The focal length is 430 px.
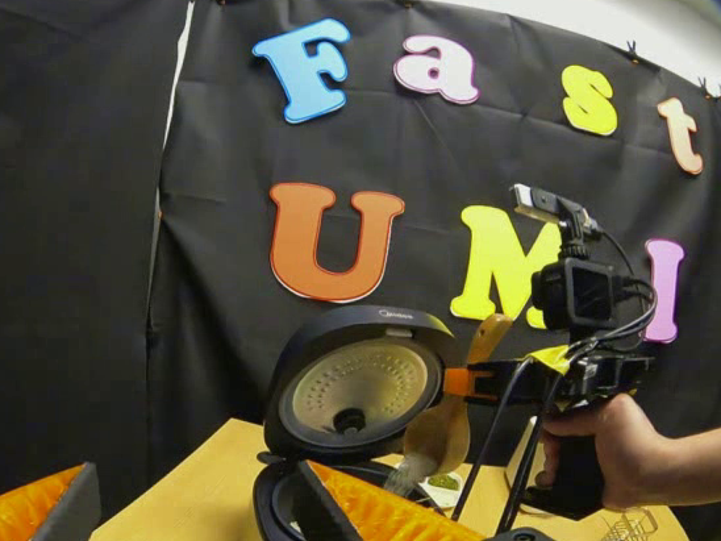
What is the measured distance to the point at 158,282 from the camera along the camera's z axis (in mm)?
958

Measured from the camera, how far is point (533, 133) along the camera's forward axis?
3.291 feet

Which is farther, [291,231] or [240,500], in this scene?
[291,231]

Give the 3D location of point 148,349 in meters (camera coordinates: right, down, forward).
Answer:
(-0.541, 0.235, 0.967)

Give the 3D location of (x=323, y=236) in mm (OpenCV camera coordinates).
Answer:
(-87, -92, 996)

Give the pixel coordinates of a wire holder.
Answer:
[625, 536]

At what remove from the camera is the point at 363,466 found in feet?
1.625

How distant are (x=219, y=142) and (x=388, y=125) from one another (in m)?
0.434

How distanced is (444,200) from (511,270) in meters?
0.248

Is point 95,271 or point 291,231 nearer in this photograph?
point 95,271

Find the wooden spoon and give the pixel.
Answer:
(442, 437)

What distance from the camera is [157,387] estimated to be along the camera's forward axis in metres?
0.960

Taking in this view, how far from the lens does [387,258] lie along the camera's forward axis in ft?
3.280

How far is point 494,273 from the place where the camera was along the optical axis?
3.266 feet

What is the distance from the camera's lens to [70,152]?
26.30 inches

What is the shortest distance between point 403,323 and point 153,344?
80.5cm

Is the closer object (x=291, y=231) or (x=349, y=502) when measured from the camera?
(x=349, y=502)

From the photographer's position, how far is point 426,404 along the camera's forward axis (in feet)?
1.642

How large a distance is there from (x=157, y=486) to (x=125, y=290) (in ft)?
1.798
